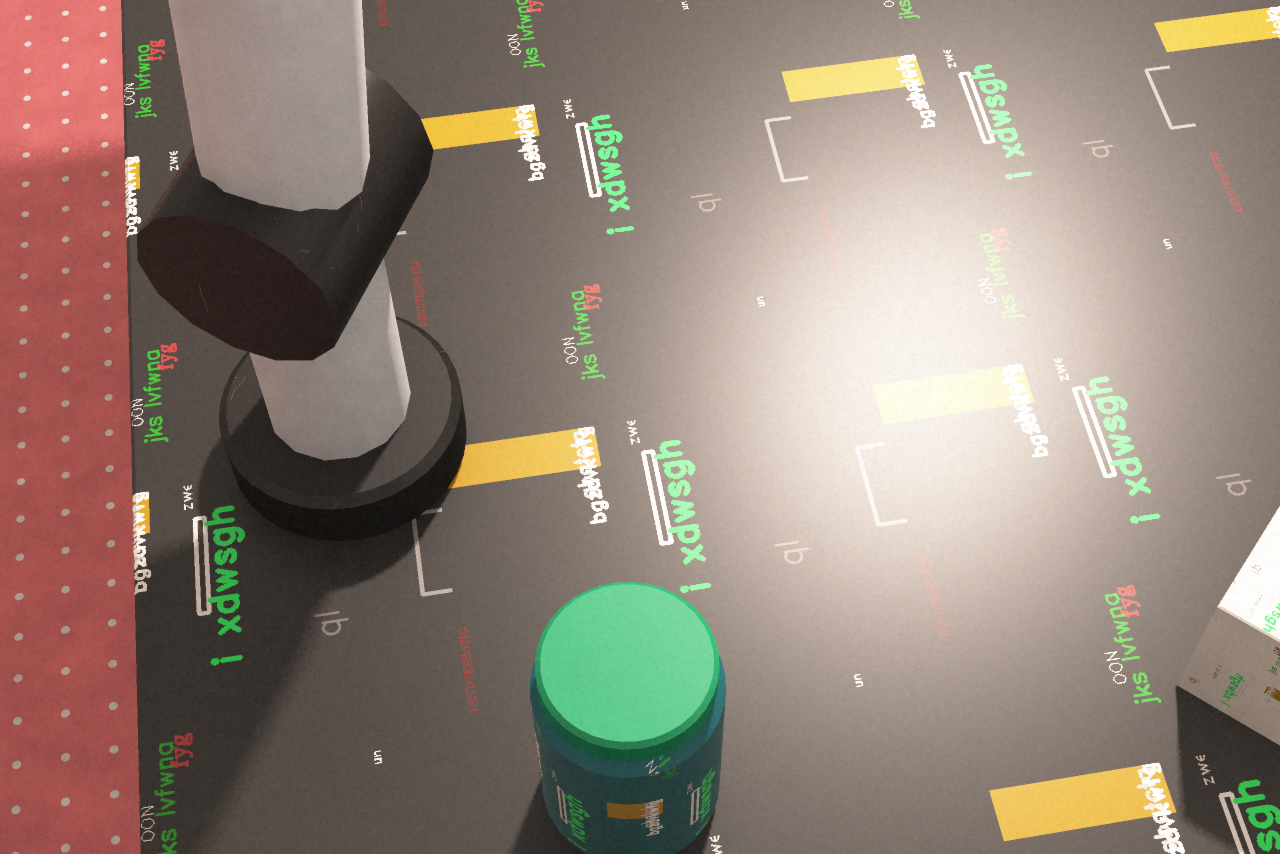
Input: Which of these two is further from the camera: the jar at pixel 629,720, the point at 346,363?
Output: The point at 346,363 sits farther back.
Input: The point at 153,201 is how far from the camera?
Output: The point at 153,201 sits about 36.4 inches away.
Input: Order the point at 297,174 and the point at 310,457 by distance to the camera: which is closest?
Output: the point at 297,174
Input: What's the range from the camera to the point at 519,708?
Output: I'd say 30.4 inches.
Input: Please compute the straight-line distance between the jar at pixel 629,720 and the point at 297,174.
Output: Approximately 8.7 inches.
